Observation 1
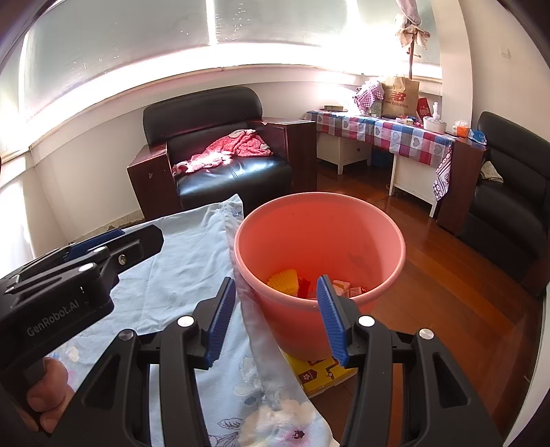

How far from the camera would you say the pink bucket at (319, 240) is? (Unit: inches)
15.2 inches.
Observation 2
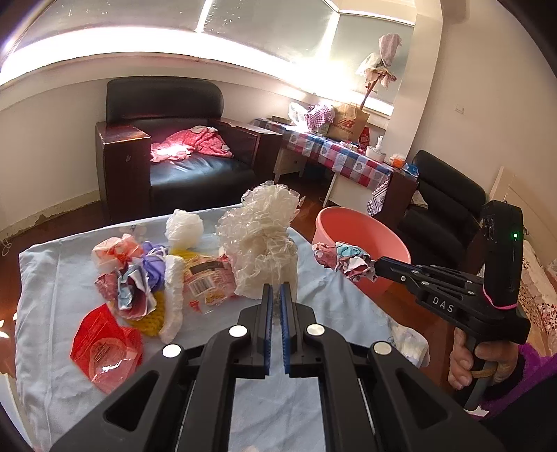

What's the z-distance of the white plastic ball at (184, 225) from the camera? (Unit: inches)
11.7 inches.
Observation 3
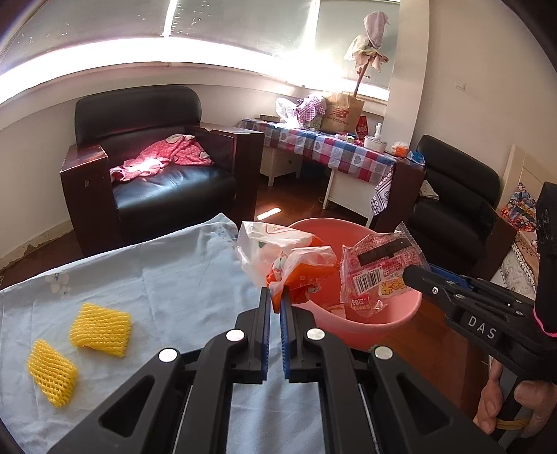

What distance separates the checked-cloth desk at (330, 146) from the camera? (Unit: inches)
53.9 inches.
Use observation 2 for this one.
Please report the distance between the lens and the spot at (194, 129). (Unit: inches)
43.4 inches.
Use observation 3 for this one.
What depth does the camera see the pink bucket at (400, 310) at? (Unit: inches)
10.6 inches.
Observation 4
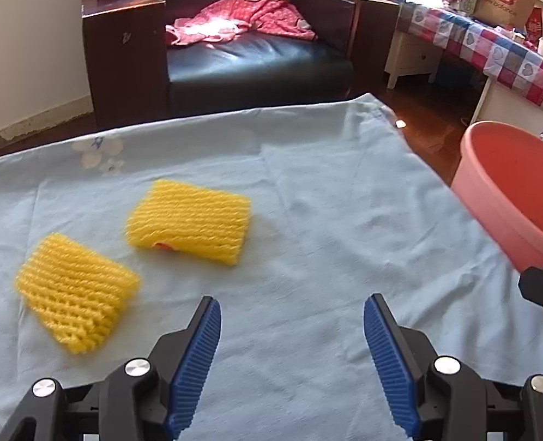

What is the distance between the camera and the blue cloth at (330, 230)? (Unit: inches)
9.4 inches.
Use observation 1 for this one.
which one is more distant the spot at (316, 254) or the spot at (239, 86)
The spot at (239, 86).
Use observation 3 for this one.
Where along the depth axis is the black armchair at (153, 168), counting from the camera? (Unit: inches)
34.6 inches.
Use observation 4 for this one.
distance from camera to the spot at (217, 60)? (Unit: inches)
31.4 inches.
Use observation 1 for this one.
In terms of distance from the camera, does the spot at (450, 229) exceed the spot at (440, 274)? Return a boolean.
True
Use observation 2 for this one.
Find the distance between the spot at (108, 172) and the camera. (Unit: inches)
21.2 inches.
